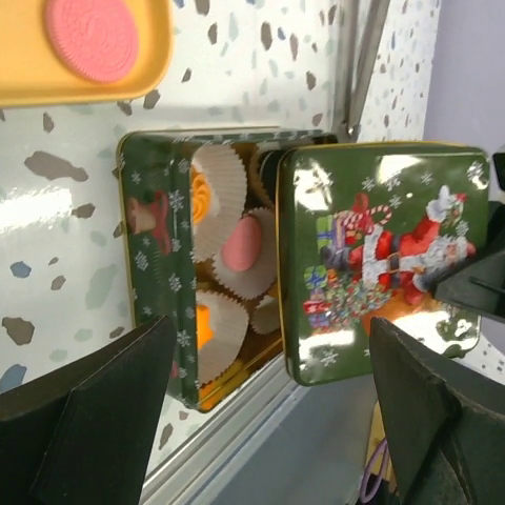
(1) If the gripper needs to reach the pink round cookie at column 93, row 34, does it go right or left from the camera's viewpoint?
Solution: Left
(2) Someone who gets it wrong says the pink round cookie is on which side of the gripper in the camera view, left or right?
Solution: Right
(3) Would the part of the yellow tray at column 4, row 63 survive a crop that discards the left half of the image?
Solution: No
